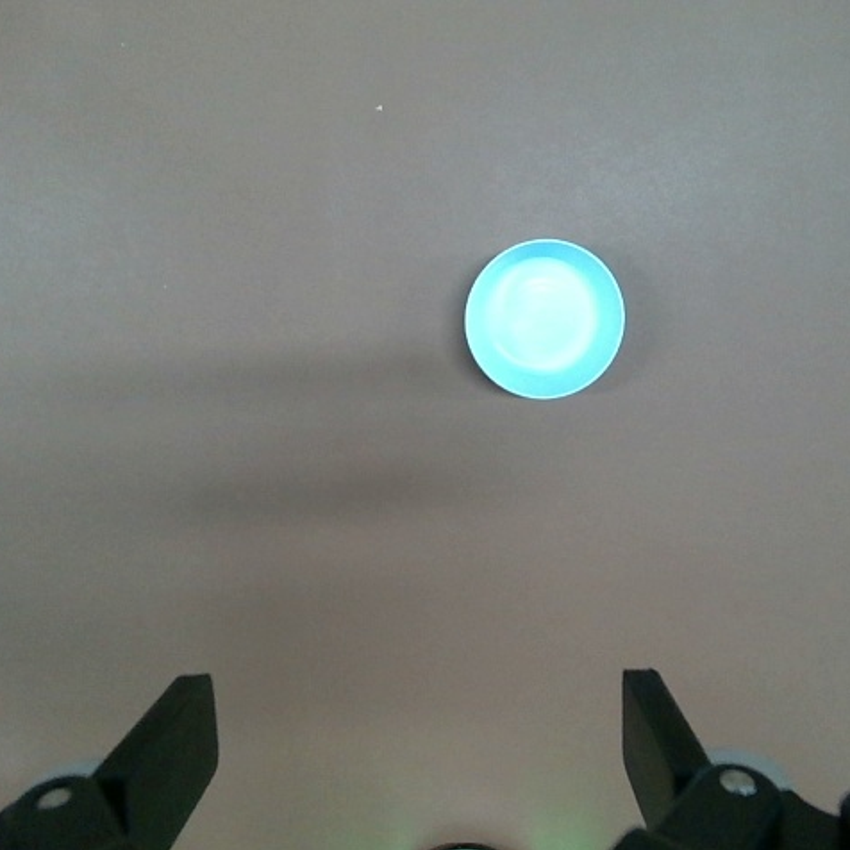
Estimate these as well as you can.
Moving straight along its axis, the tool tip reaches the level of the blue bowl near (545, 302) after 40.6 centimetres.
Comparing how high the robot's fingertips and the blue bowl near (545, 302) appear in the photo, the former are lower.
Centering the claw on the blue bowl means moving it 7.9 centimetres to the right and 11.7 centimetres up.
